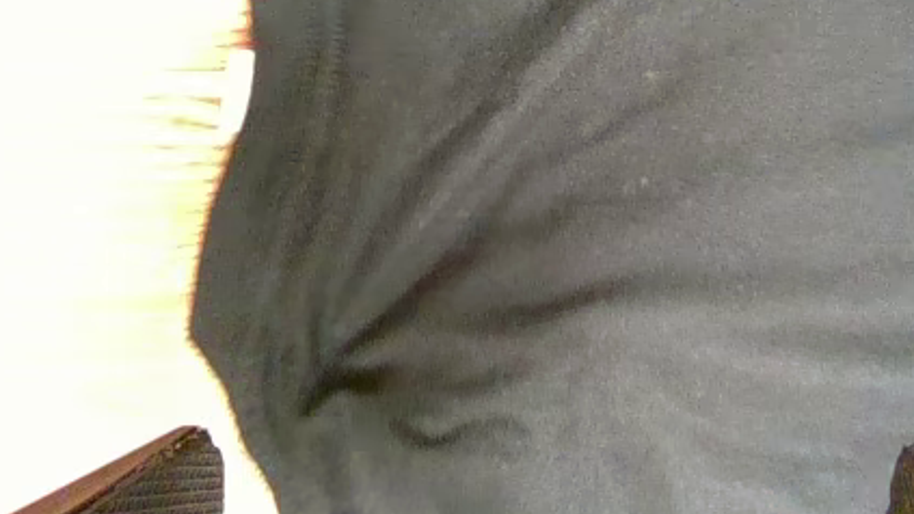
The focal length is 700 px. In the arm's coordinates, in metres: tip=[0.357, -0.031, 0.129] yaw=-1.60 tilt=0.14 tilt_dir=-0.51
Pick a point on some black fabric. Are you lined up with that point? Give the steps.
Black fabric: at (733, 195)
Where the gripper would land: (529, 181)
Gap right in the image ≈ 0.068 m
Gap up in the image ≈ -0.006 m
Image right, in the arm's axes = (cos(yaw), sin(yaw)) = (cos(-1.60), sin(-1.60)) = (-0.029, -1.000)
Image up, in the arm's axes = (-sin(yaw), cos(yaw)) = (1.000, -0.029)
Move = gap right × image right + gap up × image up = 0.068 × (-0.029, -1.000) + (-0.006) × (1.000, -0.029) = (-0.008, -0.068) m
Target = tip + move = (0.357, -0.031) + (-0.008, -0.068) = (0.349, -0.099) m
Distance to move = √((-0.008)² + (-0.068)²) = 0.068 m
Lined up (within 0.02 m)? 0.068 ≥ 0.02, so no
